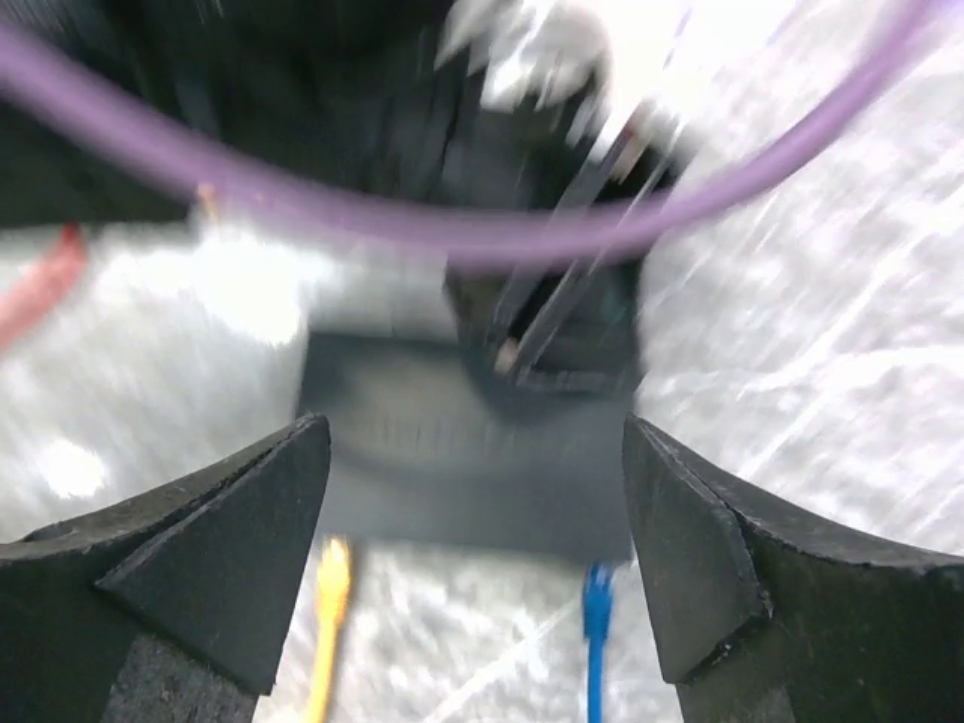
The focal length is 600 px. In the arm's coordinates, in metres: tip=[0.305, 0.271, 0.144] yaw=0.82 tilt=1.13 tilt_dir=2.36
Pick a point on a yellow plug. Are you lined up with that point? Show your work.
Yellow plug: at (333, 588)
Where the gripper would land if lowered vertically: (465, 467)
Error right in the image: about -0.057 m
Error up in the image: about -0.053 m
Image right, in the arm's axes = (cos(yaw), sin(yaw)) = (cos(0.82), sin(0.82)) = (0.682, 0.731)
Image up, in the arm's axes = (-sin(yaw), cos(yaw)) = (-0.731, 0.682)
Move = error right * image right + error up * image up = -0.057 * (0.682, 0.731) + (-0.053) * (-0.731, 0.682) = (0.000, -0.078) m
Goal = tip + move = (0.305, 0.271) + (0.000, -0.078) = (0.305, 0.193) m
Distance to move = sqrt(0.000^2 + (-0.078)^2) = 0.078 m
Lined up (within 0.02 m)? 0.078 >= 0.02, so no
